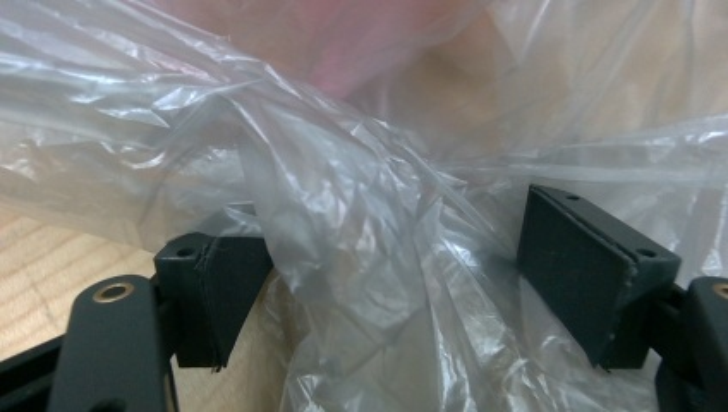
Distance (the spot at (601, 225), the spot at (594, 285)) (millimetres): 14
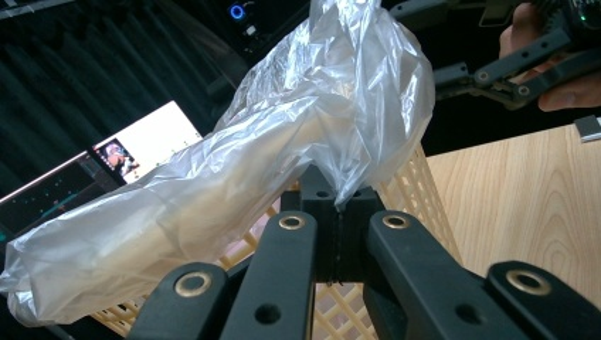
Distance (the spot at (410, 233), the spot at (557, 191)) (millimetres): 381
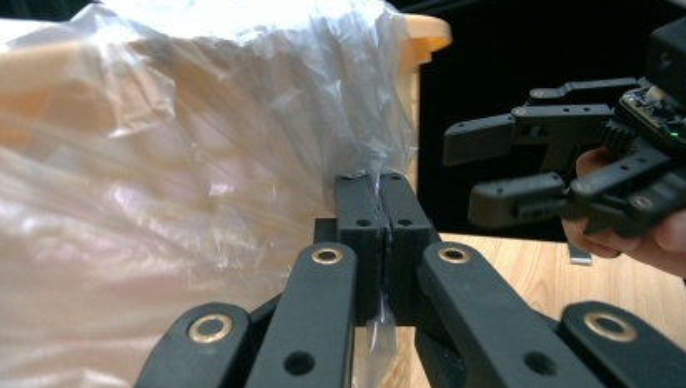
Distance (the spot at (538, 263), the spot at (350, 104)) (millimetres): 410
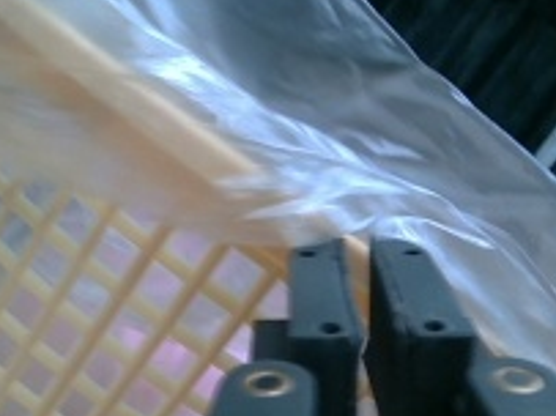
Distance (the spot at (549, 94), the spot at (78, 110)) (millimetres): 2398
